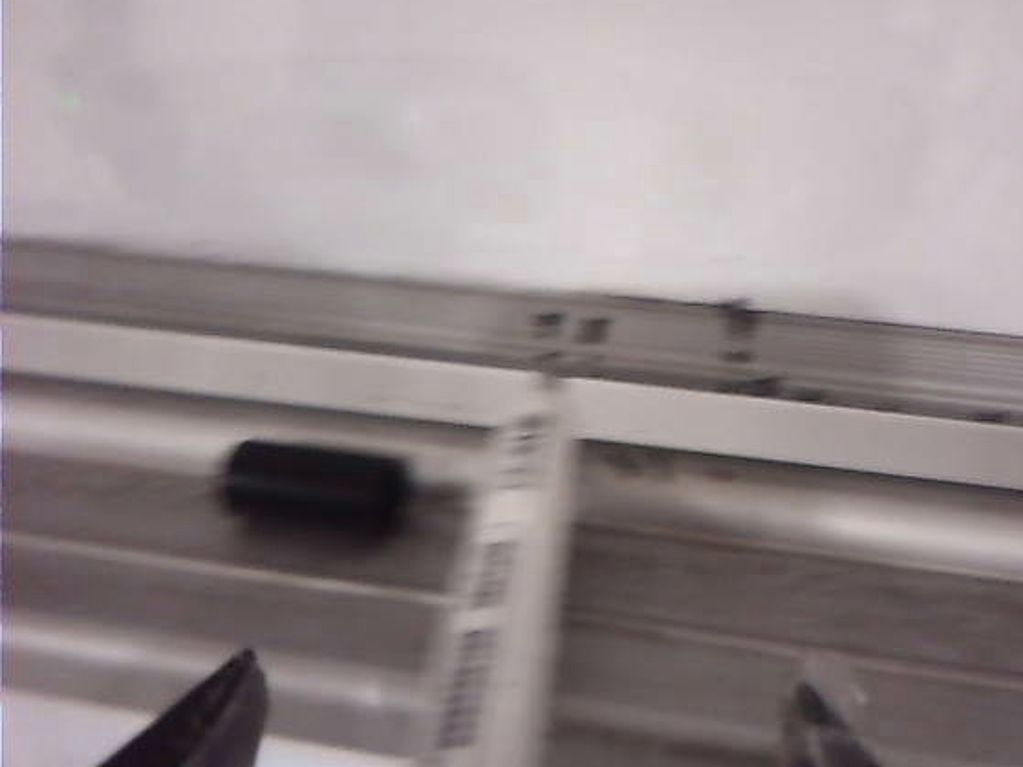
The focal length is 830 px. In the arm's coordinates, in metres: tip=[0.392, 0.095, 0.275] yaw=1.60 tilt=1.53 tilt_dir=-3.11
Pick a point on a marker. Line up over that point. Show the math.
Marker: pixel (496, 608)
Spot straight below the gripper: (526, 704)
Error right in the picture ≈ -0.004 m
Error up in the picture ≈ 0.007 m
Picture right, in the arm's axes = (cos(yaw), sin(yaw)) = (cos(1.60), sin(1.60)) = (-0.029, 1.000)
Picture up, in the arm's axes = (-sin(yaw), cos(yaw)) = (-1.000, -0.029)
Move = error right × picture right + error up × picture up = -0.004 × (-0.029, 1.000) + 0.007 × (-1.000, -0.029) = (-0.007, -0.004) m
Target = tip + move = (0.392, 0.095) + (-0.007, -0.004) = (0.385, 0.091) m
Length of the move = √((-0.007)² + (-0.004)²) = 0.008 m
Lined up already (within 0.02 m)? 0.008 < 0.02, so yes
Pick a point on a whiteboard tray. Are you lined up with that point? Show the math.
Whiteboard tray: pixel (879, 570)
Spot straight below the gripper: (526, 704)
Error right in the picture ≈ 0.059 m
Error up in the picture ≈ 0.038 m
Picture right, in the arm's axes = (cos(yaw), sin(yaw)) = (cos(1.60), sin(1.60)) = (-0.029, 1.000)
Picture up, in the arm's axes = (-sin(yaw), cos(yaw)) = (-1.000, -0.029)
Move = error right × picture right + error up × picture up = 0.059 × (-0.029, 1.000) + 0.038 × (-1.000, -0.029) = (-0.040, 0.058) m
Target = tip + move = (0.392, 0.095) + (-0.040, 0.058) = (0.352, 0.153) m
Length of the move = √((-0.040)² + 0.058²) = 0.070 m
Lined up (within 0.02 m)? 0.070 ≥ 0.02, so no
